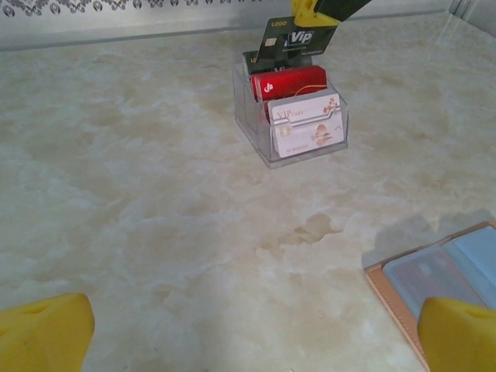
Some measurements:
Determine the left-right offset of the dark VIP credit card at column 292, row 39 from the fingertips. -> Looks like 37 mm to the right.
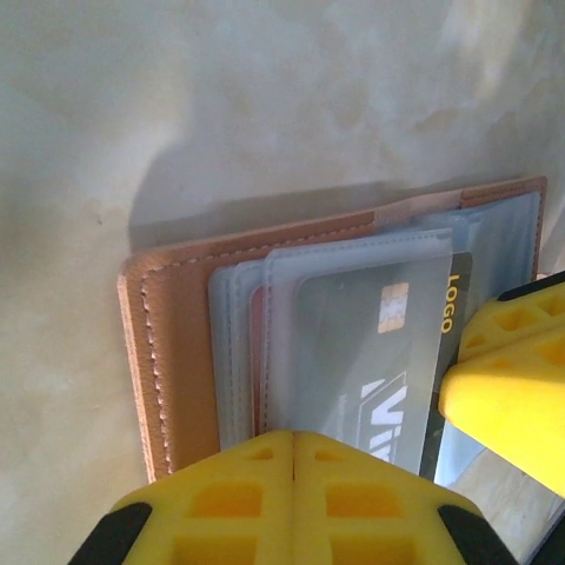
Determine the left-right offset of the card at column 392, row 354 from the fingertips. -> Looks like 23 mm to the right.
